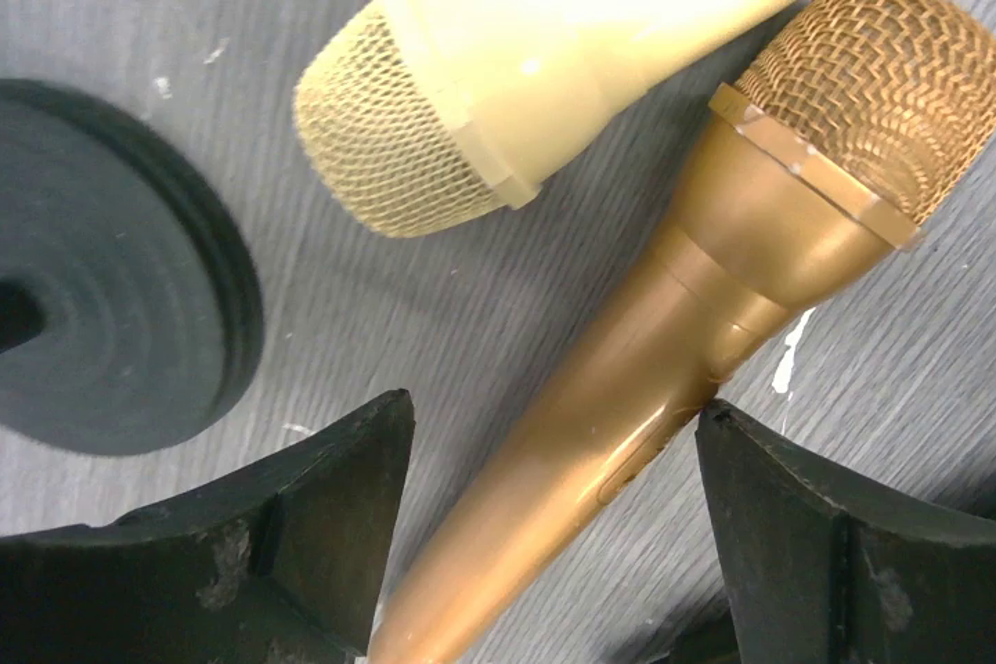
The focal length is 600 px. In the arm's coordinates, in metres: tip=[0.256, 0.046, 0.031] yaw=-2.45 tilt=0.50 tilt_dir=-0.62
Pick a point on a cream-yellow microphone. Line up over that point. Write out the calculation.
Cream-yellow microphone: pixel (461, 93)
Where the gripper would land: (553, 411)
Gap right in the picture: about -0.012 m
Gap up in the picture: about 0.075 m
Picture right, in the arm's axes = (cos(yaw), sin(yaw)) = (cos(-2.45), sin(-2.45)) = (-0.770, -0.638)
Picture up, in the arm's axes = (-sin(yaw), cos(yaw)) = (0.638, -0.770)
Move = gap right * picture right + gap up * picture up = -0.012 * (-0.770, -0.638) + 0.075 * (0.638, -0.770) = (0.057, -0.050) m
Goal = tip + move = (0.256, 0.046) + (0.057, -0.050) = (0.313, -0.004) m
Length of the move = sqrt(0.057^2 + (-0.050)^2) = 0.076 m
Already lined up (within 0.02 m)? 0.076 >= 0.02, so no
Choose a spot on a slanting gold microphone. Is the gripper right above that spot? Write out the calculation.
Slanting gold microphone: pixel (855, 121)
Where the gripper would land: (553, 411)
Gap right in the picture: about 0.054 m
Gap up in the picture: about 0.070 m
Picture right, in the arm's axes = (cos(yaw), sin(yaw)) = (cos(-2.45), sin(-2.45)) = (-0.770, -0.638)
Picture up, in the arm's axes = (-sin(yaw), cos(yaw)) = (0.638, -0.770)
Move = gap right * picture right + gap up * picture up = 0.054 * (-0.770, -0.638) + 0.070 * (0.638, -0.770) = (0.003, -0.088) m
Goal = tip + move = (0.256, 0.046) + (0.003, -0.088) = (0.259, -0.042) m
Length of the move = sqrt(0.003^2 + (-0.088)^2) = 0.088 m
Lined up (within 0.02 m)? 0.088 >= 0.02, so no
